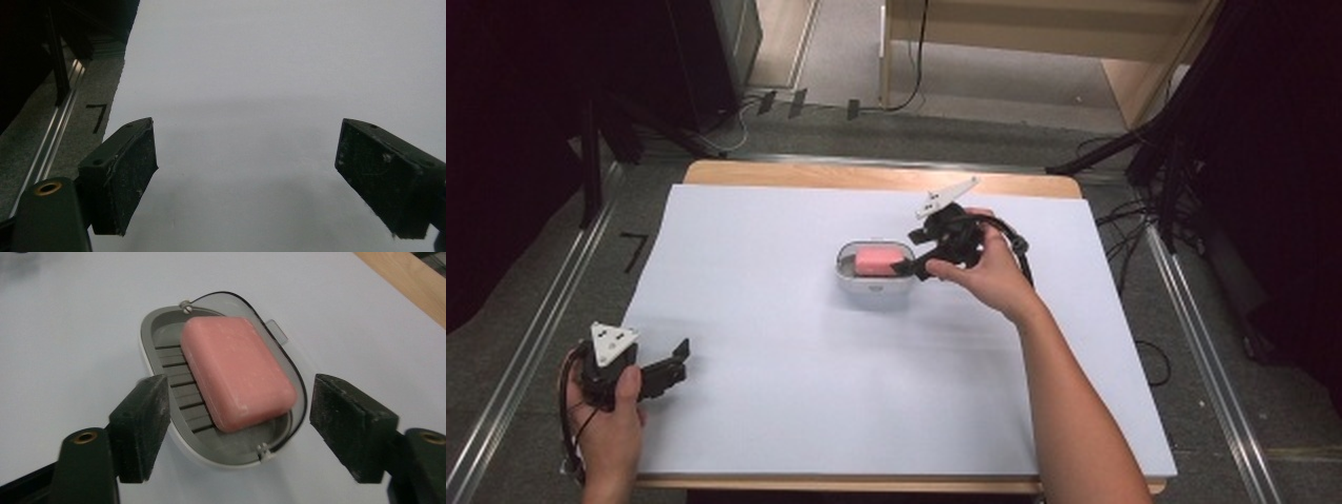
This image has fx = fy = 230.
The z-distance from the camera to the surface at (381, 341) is 21 cm.
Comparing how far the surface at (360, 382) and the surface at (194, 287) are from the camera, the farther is the surface at (194, 287).
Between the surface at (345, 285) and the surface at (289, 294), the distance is 6 cm.
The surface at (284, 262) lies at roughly 27 cm from the camera.
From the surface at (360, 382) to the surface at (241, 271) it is 18 cm.
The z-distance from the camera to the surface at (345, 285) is 24 cm.
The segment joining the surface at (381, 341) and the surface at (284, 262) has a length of 14 cm.
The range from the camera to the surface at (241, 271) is 27 cm.
